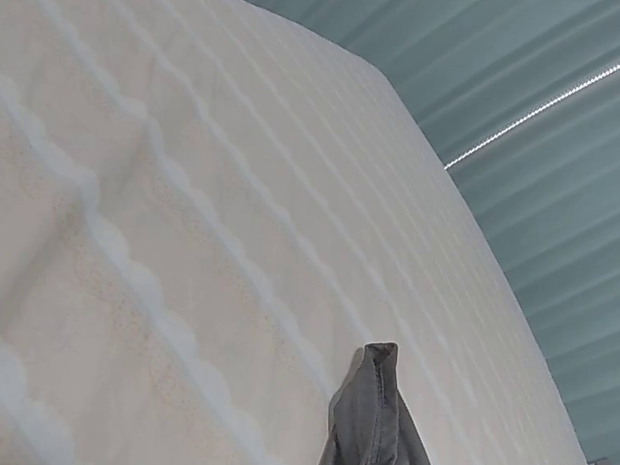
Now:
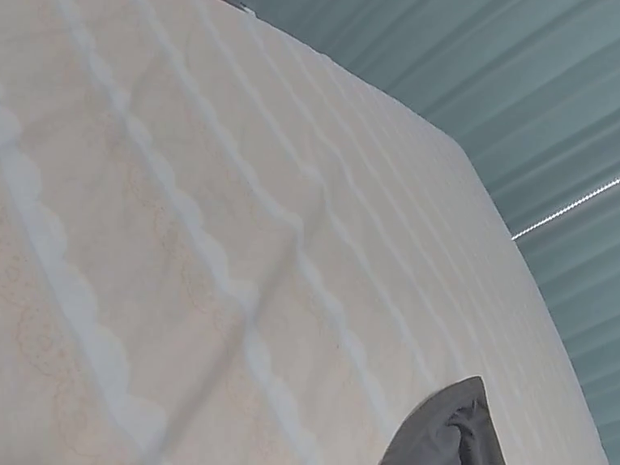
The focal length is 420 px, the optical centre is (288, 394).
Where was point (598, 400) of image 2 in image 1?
[547, 329]
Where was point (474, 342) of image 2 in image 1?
[381, 289]
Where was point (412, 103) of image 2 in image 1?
[331, 30]
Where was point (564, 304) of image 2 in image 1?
[506, 233]
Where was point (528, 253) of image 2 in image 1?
[463, 181]
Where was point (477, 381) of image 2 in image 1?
[387, 346]
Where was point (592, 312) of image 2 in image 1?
[536, 240]
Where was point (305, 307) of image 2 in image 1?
[89, 290]
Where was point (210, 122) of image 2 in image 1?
out of view
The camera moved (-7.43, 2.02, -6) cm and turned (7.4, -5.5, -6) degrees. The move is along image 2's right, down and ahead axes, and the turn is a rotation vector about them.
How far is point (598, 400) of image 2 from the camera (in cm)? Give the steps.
Match in image 1: (547, 329)
Lens distortion: too large to triangulate
Depth ≈ 133.7 cm
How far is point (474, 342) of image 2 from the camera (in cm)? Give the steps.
Match in image 1: (381, 289)
Lens distortion: too large to triangulate
Depth ≈ 43.4 cm
